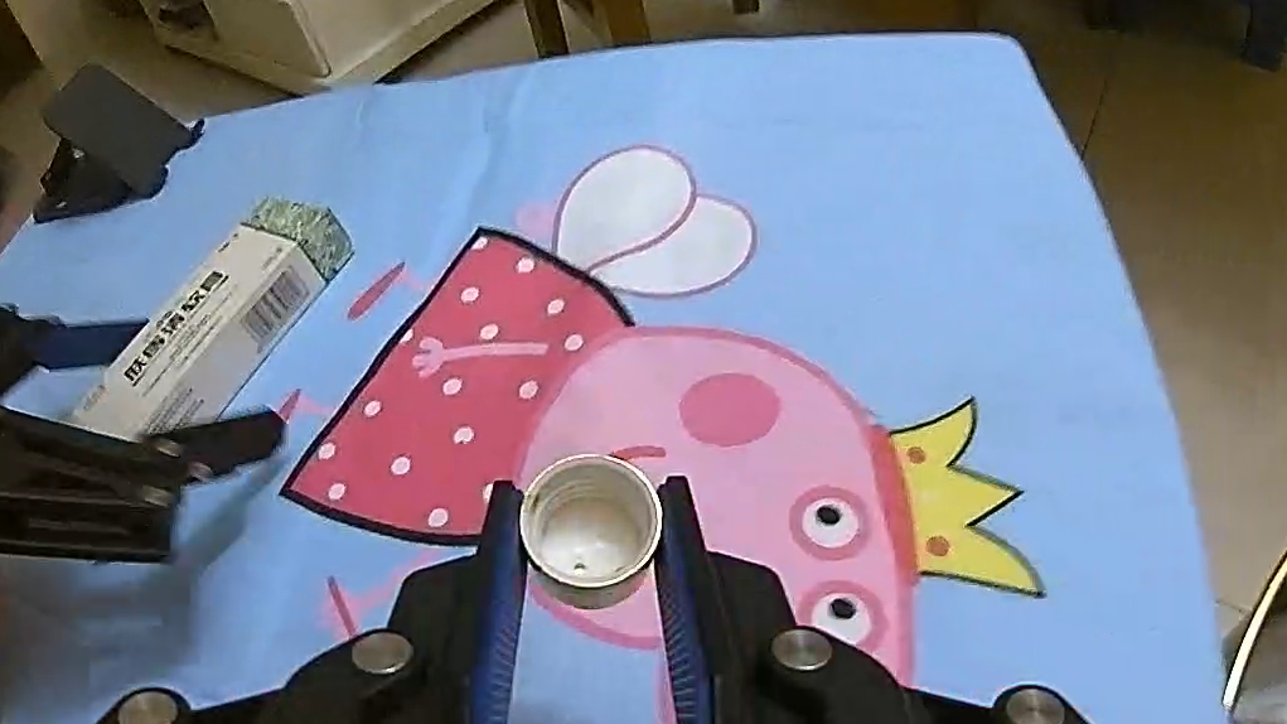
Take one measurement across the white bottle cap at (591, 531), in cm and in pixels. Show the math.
Actual size ≈ 2.2 cm
Edges: (591, 454), (591, 592)
Apparent size = 592 - 454 = 138 px
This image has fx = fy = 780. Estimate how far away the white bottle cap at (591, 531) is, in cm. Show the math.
Depth = focal length · actual size / apparent size = 780 · 2.2 / 138 = 12.4 cm
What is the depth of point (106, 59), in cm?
230.0
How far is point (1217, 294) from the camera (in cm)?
68.7
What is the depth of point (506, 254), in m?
0.29
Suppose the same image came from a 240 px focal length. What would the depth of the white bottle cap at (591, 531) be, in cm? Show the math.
Depth = focal length · actual size / apparent size = 240 · 2.2 / 138 = 3.8 cm
